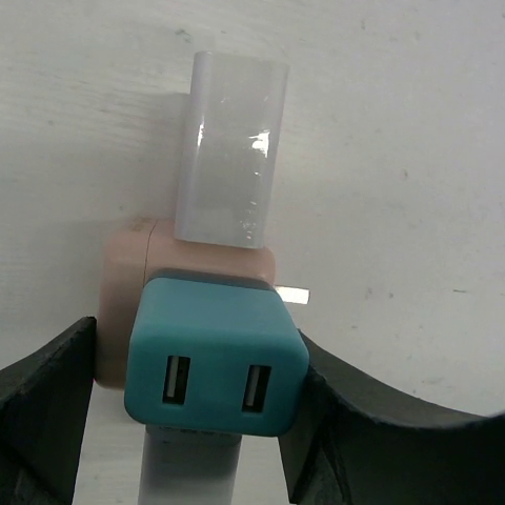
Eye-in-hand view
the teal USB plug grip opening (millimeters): 42
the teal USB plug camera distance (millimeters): 98
